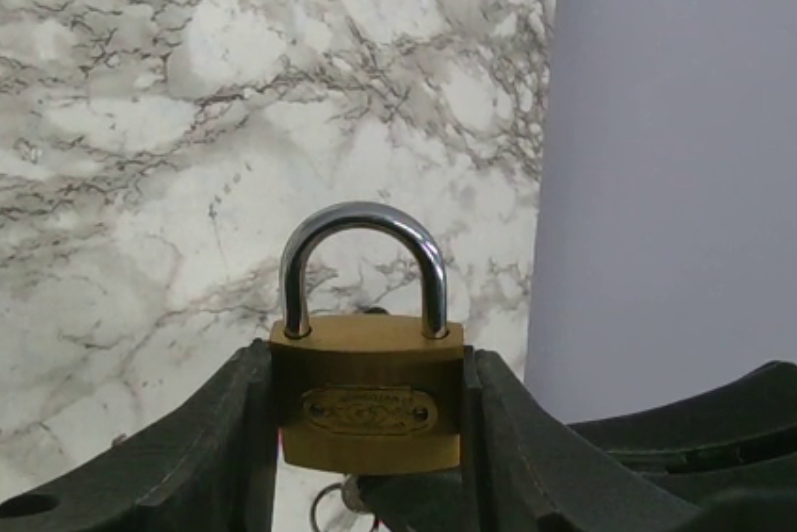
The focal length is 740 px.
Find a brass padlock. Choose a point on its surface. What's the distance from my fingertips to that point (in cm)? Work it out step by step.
Where the fingertips would meet: pixel (372, 367), depth ≈ 14.9 cm
Brass padlock: pixel (368, 385), depth ≈ 13.6 cm
Ahead = object depth - fingertip depth = 13.6 - 14.9 = -1.3 cm
Right of the fingertips ≈ 0.0 cm
Down from the fingertips ≈ 0.2 cm
Straight-line distance = sqrt(ahead^2 + right^2 + down^2) = sqrt((-1.3)^2 + 0.0^2 + 0.2^2) = 1.3 cm
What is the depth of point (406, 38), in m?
0.50
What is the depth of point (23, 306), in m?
0.30
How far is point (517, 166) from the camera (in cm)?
65.8
